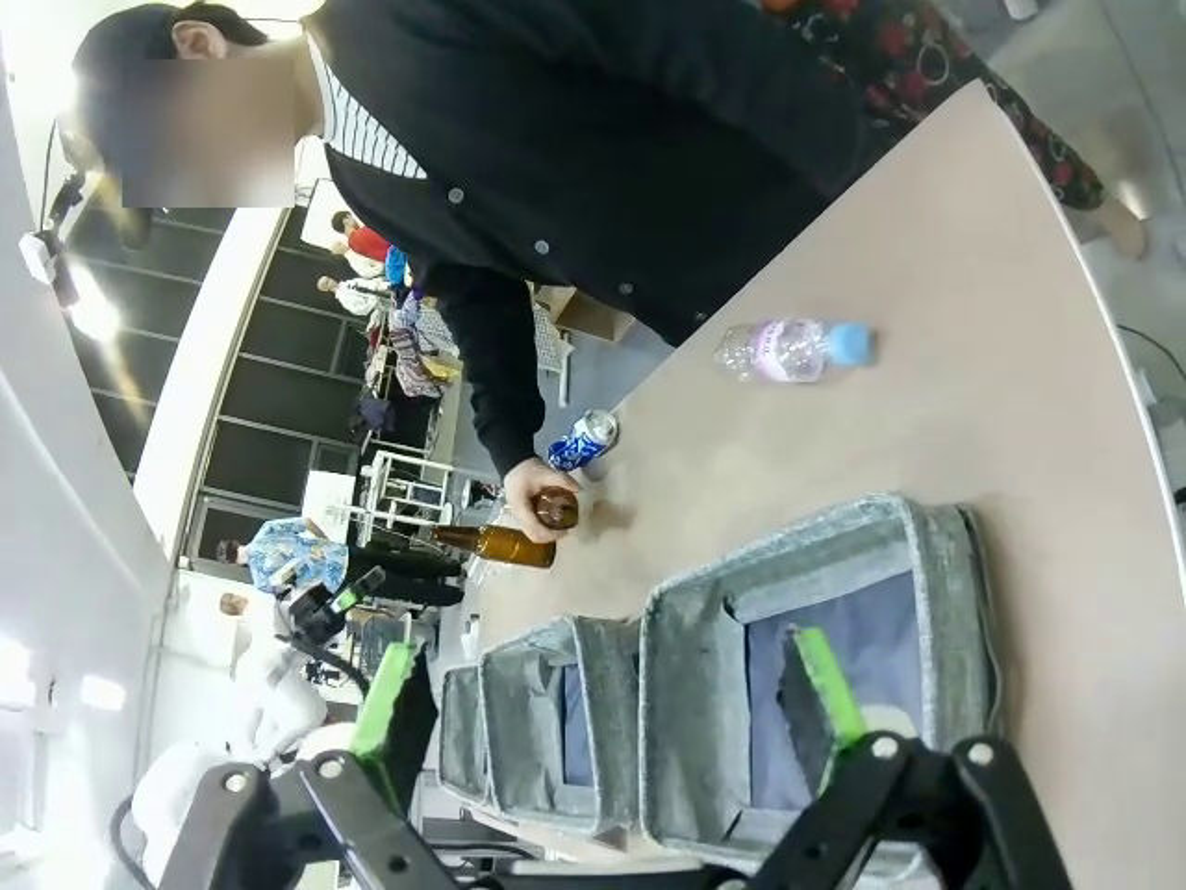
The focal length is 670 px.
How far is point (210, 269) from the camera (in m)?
5.45
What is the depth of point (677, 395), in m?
0.76
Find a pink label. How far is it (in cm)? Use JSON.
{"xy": [768, 334], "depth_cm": 53.9}
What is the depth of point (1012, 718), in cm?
31.3
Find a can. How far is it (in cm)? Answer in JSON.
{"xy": [590, 436], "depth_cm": 87.5}
